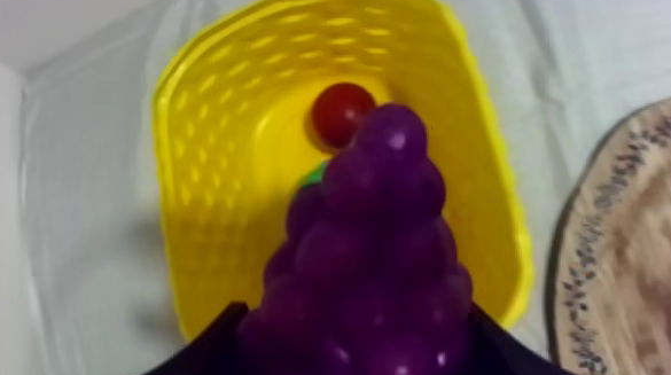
Compute the depth of the yellow basket at (219, 155) in camera coordinates.
Answer:
13 in
How far would I have to move to get from the small red fruit at (342, 112) to the yellow basket at (219, 155) in a straight line?
Answer:
4 in
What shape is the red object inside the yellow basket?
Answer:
The red object is round like a ball.
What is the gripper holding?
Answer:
The gripper is holding what looks like a bunch of purple grapes.
From the camera, how far is the point at (193, 75)?
Answer:
11 in
For this photo, is the point at (117, 10) or the small red fruit at (342, 112) closer to the camera?
Answer:
the small red fruit at (342, 112)
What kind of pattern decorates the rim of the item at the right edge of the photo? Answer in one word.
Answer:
Floral
